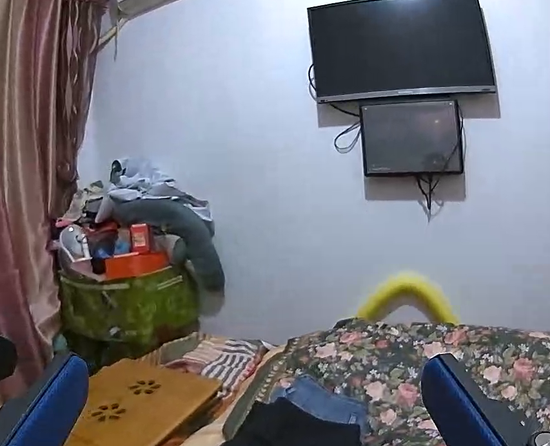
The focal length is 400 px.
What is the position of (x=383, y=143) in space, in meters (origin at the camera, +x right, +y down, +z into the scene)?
(0.414, -0.305, 1.461)

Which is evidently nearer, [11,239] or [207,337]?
[207,337]

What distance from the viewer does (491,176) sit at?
1375mm

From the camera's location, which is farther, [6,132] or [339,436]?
[6,132]

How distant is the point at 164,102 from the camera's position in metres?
1.91

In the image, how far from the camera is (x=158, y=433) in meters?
0.69

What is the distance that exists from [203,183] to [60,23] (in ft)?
4.12

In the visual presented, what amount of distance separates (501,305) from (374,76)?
3.402 ft

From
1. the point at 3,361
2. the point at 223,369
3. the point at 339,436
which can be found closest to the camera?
the point at 3,361

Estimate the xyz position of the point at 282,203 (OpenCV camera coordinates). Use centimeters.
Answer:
(3.1, -8.4, 173.0)

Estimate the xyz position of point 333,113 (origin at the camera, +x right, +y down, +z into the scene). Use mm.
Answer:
(240, -452, 1596)

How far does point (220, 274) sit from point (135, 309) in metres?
0.44

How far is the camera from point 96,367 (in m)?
1.79

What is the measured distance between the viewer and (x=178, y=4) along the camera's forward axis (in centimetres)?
182.2

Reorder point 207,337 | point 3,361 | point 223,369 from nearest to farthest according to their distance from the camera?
point 3,361
point 223,369
point 207,337

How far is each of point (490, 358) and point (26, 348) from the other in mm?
1718

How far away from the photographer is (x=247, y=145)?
1762 millimetres

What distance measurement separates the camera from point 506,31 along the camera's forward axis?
49.61 inches

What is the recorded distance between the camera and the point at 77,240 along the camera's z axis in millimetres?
1779

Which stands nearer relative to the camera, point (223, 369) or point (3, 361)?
point (3, 361)

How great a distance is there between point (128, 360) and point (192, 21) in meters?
1.61

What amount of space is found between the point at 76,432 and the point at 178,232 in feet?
3.73

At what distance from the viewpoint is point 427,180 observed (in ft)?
4.85
